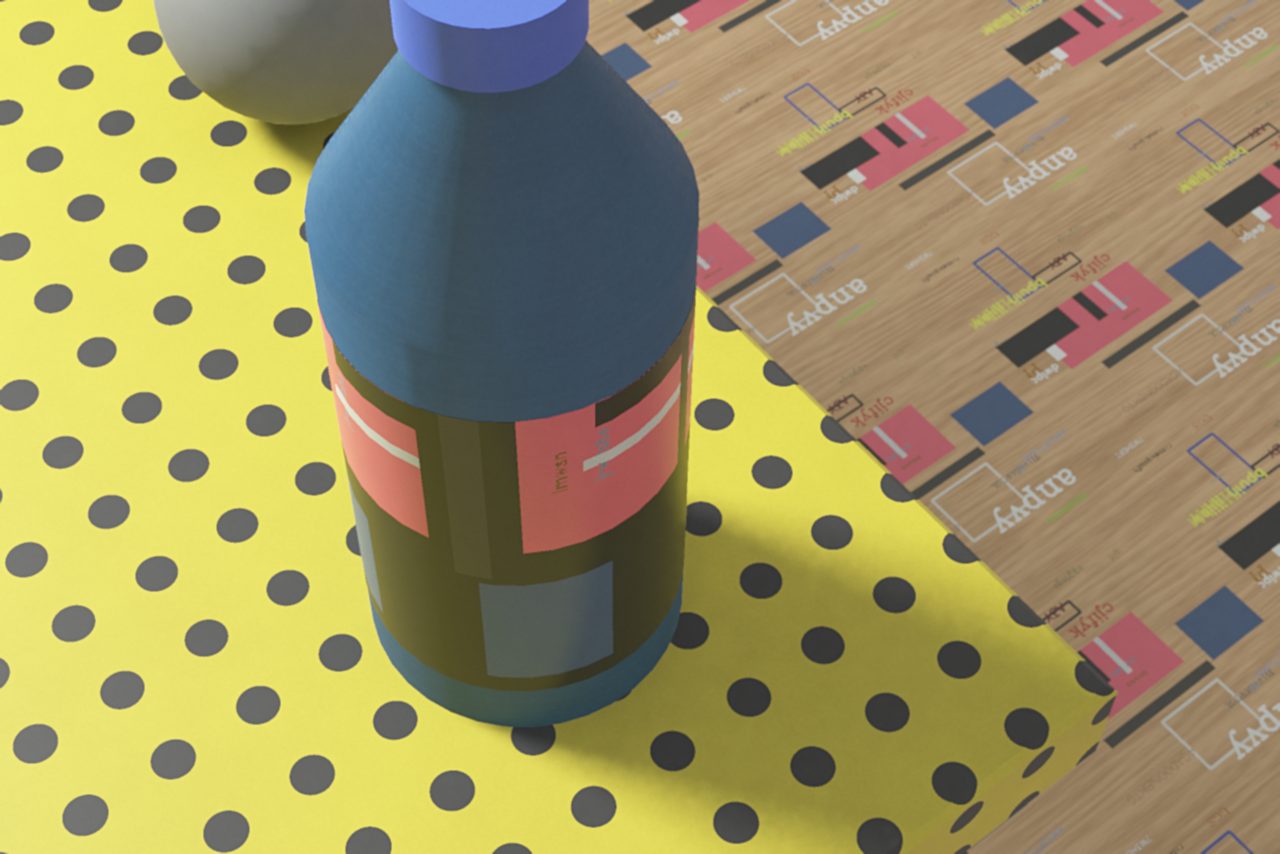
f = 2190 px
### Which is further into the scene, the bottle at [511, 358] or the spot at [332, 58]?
The spot at [332, 58] is the more distant one.

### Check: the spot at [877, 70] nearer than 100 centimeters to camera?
no

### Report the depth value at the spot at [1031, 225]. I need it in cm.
I'd estimate 155.7 centimeters.

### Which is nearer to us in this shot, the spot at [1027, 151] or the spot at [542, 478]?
That's the spot at [542, 478].

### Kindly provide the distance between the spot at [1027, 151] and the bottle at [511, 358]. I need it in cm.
They're about 130.0 centimeters apart.

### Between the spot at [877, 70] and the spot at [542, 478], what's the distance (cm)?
Around 131.4 centimeters.

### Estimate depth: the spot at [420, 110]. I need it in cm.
The camera is 33.6 centimeters from the spot at [420, 110].

